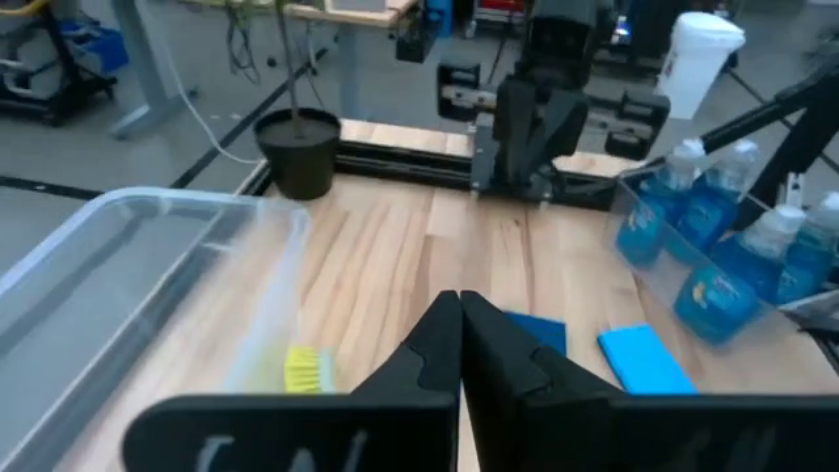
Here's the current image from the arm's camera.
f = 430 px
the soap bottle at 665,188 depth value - 20.0 inches
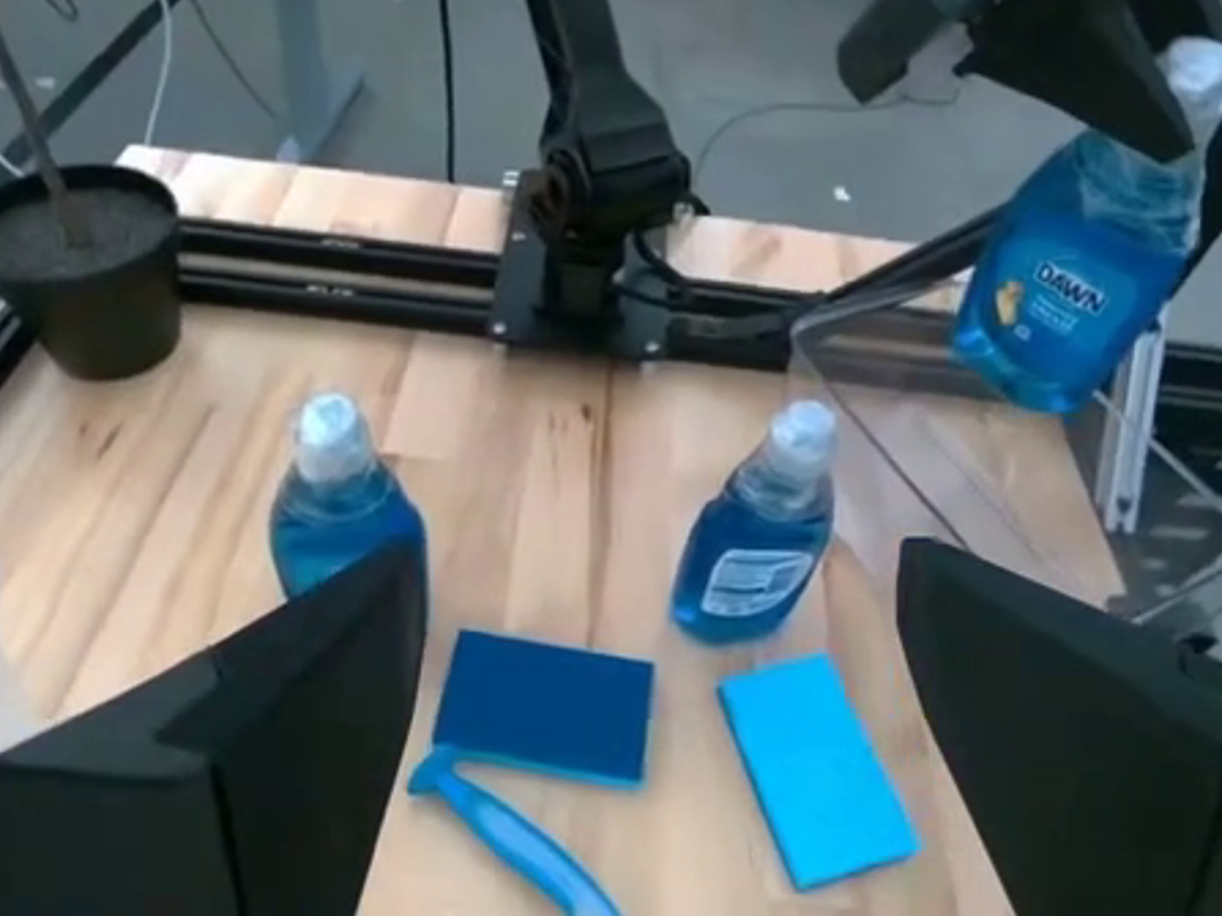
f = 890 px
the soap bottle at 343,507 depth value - 15.0 inches
